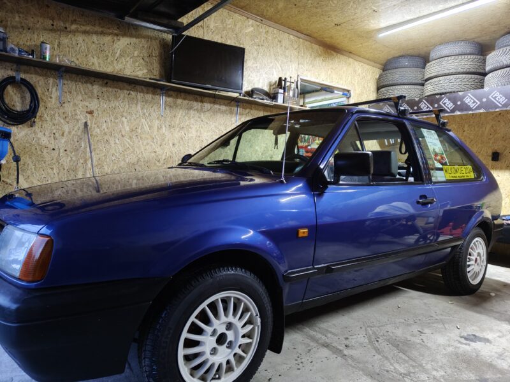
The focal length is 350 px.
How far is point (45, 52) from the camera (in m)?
2.59
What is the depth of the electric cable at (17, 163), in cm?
251.5
